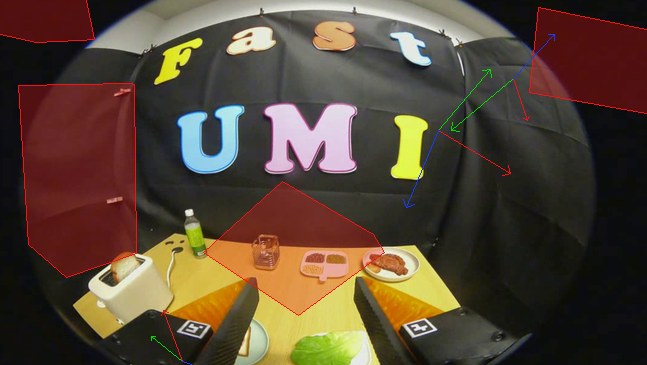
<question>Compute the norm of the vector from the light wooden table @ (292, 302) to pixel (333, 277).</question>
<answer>Roughly 16.9 cm.</answer>
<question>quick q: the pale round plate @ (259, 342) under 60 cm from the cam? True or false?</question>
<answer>True.</answer>
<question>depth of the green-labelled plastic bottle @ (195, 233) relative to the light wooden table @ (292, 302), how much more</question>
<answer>Roughly 17.0 cm.</answer>
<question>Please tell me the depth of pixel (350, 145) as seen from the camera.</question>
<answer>Roughly 78.2 cm.</answer>
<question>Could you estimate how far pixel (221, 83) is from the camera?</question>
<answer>Roughly 71.2 cm.</answer>
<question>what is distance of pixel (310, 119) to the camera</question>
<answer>Roughly 75.7 cm.</answer>
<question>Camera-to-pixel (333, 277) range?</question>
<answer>Roughly 55.8 cm.</answer>
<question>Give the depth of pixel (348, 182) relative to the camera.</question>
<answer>Roughly 80.3 cm.</answer>
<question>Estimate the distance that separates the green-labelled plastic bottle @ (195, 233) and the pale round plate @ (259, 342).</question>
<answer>Roughly 51.2 cm.</answer>
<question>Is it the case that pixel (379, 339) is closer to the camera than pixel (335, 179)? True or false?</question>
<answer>True.</answer>
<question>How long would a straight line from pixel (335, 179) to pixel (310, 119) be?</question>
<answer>Roughly 29.5 cm.</answer>
